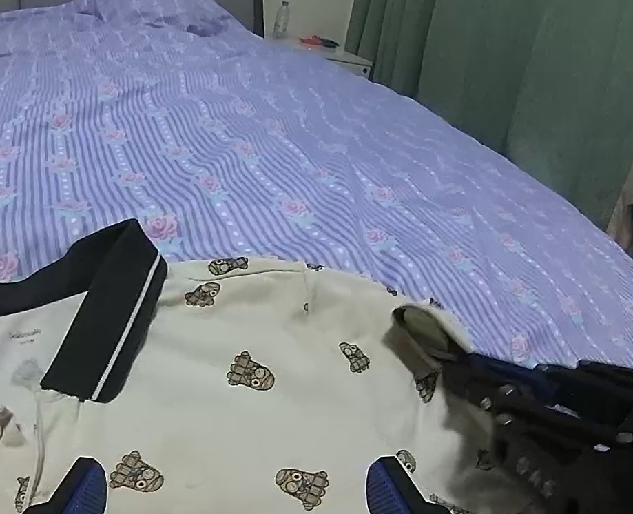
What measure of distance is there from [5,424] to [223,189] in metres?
0.224

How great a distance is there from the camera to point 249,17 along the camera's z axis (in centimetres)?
150.5

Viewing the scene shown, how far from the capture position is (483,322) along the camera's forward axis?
10.91 inches

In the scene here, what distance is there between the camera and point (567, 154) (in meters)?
1.186

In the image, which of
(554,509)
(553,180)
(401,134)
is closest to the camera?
(554,509)

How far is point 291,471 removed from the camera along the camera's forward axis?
15.7 cm

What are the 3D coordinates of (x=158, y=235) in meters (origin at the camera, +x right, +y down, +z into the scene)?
(-0.096, -0.016, 0.249)

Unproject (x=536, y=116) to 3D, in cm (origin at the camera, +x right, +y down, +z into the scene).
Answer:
(75.3, -50.5, 124.8)

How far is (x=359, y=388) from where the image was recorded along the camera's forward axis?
19.9cm

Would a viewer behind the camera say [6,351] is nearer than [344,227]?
Yes

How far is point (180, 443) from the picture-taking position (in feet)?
0.506

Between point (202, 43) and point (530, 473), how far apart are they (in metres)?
0.927

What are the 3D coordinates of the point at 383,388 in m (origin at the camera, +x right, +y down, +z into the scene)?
(0.035, 0.064, 0.204)

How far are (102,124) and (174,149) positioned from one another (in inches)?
3.71

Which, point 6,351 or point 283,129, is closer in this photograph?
point 6,351

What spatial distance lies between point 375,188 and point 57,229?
26.3cm

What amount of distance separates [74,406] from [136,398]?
28 millimetres

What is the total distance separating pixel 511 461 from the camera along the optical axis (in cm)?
13.9

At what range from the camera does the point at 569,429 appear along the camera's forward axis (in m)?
0.133

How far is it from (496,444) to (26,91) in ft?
2.020

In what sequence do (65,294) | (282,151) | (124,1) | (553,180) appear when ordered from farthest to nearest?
(553,180)
(124,1)
(282,151)
(65,294)

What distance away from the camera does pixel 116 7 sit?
0.937 m

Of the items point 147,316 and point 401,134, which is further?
point 401,134
